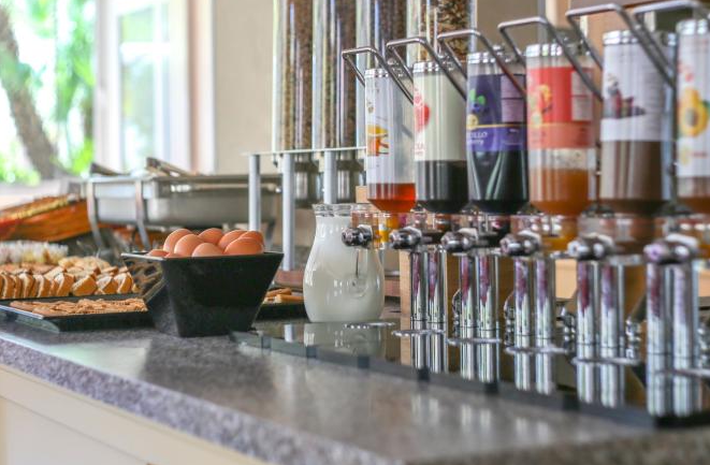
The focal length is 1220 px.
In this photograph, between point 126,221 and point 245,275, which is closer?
point 245,275

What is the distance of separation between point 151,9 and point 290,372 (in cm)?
838

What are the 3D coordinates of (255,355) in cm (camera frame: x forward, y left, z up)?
(136, 11, -14)

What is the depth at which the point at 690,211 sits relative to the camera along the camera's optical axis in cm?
112

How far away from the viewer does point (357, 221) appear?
61.0 inches

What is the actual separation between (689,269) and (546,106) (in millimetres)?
241

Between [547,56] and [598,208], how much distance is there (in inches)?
6.3

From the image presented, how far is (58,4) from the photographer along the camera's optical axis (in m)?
9.27

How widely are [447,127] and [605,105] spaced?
0.95 ft

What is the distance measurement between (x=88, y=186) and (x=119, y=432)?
5.76ft

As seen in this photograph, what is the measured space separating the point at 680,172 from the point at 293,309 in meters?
0.86

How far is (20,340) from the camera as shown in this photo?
1575 mm

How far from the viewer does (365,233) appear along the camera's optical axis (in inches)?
60.0

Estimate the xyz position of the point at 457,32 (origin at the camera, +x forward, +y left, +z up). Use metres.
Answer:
(1.26, -0.11, 0.21)

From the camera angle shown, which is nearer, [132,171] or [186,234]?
[186,234]

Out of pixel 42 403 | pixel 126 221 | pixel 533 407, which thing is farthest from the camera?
pixel 126 221

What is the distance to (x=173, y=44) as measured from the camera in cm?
903

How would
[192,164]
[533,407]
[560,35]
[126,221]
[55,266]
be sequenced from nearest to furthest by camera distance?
[533,407] < [560,35] < [55,266] < [126,221] < [192,164]

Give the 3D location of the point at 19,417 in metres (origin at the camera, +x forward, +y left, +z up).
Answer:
(1.65, 0.45, -0.25)

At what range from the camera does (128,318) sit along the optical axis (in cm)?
168

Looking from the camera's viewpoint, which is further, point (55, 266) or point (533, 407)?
point (55, 266)

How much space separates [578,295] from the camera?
1207 mm

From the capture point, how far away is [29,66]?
359 inches
